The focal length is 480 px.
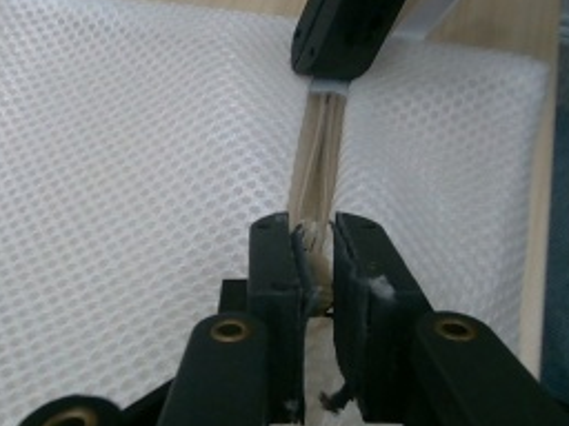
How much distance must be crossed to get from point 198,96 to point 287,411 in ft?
0.381

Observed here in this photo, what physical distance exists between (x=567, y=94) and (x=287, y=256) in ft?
3.558

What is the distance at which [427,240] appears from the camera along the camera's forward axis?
13.7cm

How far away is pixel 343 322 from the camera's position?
0.089 m

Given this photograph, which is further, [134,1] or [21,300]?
[134,1]

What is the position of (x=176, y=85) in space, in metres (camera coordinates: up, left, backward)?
(0.044, 0.037, -0.166)

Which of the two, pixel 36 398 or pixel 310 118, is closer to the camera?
pixel 36 398

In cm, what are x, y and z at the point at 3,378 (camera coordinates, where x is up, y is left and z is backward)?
(-4.3, 7.3, -12.1)

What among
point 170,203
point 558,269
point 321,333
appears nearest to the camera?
point 321,333

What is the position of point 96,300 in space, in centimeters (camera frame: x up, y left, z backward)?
(-2.4, 5.2, -13.1)

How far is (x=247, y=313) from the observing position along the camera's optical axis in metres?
0.074

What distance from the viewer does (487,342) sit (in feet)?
0.215

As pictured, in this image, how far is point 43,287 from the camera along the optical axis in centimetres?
13.3

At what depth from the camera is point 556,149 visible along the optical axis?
0.739ft

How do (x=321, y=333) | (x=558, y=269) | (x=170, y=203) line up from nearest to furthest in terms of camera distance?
(x=321, y=333) < (x=170, y=203) < (x=558, y=269)

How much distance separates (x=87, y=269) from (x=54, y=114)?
0.193ft

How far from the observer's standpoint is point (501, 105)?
0.504 ft

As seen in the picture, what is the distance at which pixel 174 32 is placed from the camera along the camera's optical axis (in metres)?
0.176

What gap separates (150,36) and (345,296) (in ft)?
0.434

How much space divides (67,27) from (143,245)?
95 millimetres

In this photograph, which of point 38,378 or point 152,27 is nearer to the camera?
point 38,378

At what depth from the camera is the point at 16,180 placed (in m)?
0.148

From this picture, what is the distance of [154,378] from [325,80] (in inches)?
4.19
